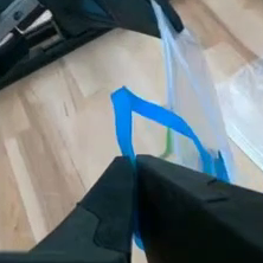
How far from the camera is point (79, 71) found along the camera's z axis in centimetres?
57.6

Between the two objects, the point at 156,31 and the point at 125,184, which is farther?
the point at 156,31

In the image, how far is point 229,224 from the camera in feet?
0.19

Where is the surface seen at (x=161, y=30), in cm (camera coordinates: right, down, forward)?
(1.3, -4.6, 17.2)

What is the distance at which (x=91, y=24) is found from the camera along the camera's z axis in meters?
0.23

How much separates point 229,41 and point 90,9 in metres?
0.37

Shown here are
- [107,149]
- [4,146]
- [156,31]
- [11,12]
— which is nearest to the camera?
[156,31]

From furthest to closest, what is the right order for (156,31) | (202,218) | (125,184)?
(156,31)
(125,184)
(202,218)

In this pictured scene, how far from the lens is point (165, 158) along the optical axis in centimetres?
47.7

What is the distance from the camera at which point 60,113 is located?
0.54m

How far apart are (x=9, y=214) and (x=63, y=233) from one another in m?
0.45

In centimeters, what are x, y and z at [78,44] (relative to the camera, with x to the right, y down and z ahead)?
(-8.5, -14.0, 60.2)

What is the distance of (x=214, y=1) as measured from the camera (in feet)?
1.94

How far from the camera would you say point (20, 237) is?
46.1cm

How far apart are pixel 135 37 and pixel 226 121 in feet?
0.66

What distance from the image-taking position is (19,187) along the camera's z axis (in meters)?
0.50

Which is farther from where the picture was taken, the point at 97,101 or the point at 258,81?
the point at 97,101

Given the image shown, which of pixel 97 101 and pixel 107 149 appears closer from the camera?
pixel 107 149

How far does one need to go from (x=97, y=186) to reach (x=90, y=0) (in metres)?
0.15

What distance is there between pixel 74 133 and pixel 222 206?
1.525 ft

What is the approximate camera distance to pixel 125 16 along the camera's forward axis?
0.614 ft

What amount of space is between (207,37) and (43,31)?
0.856ft

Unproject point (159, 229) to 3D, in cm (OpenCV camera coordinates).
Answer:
(0.5, 1.7, 7.1)
